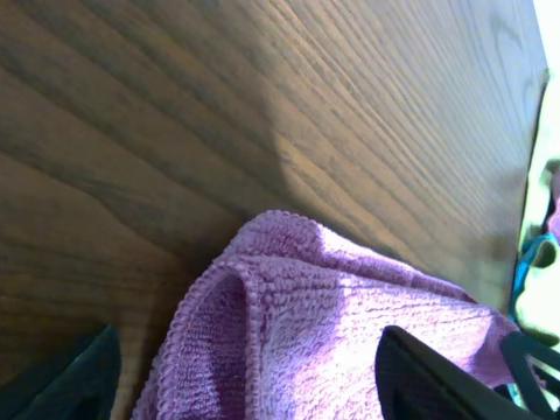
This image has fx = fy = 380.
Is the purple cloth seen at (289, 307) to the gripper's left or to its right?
right
